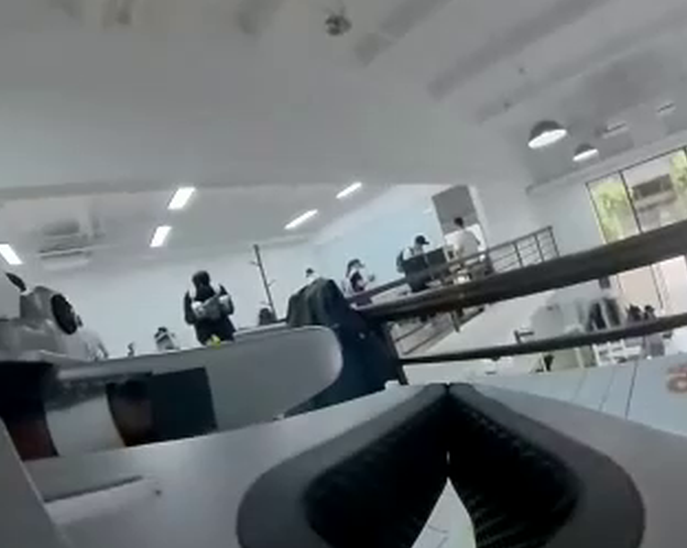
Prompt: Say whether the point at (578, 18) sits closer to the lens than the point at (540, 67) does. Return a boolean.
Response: true

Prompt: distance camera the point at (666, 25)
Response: approximately 6.9 feet

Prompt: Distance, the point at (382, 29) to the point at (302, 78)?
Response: approximately 3.4 feet

